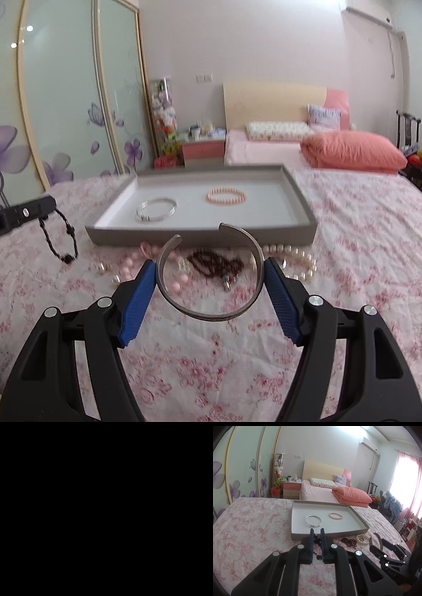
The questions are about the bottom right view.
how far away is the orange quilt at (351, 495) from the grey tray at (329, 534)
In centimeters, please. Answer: 117.4 centimeters
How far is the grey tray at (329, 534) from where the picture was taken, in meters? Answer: 0.242 meters
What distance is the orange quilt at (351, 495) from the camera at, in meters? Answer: 1.233 meters
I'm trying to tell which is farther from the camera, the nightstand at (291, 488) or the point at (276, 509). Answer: the nightstand at (291, 488)
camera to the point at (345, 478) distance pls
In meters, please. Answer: 2.201 meters
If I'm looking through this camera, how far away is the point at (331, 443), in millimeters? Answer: 1640 millimeters
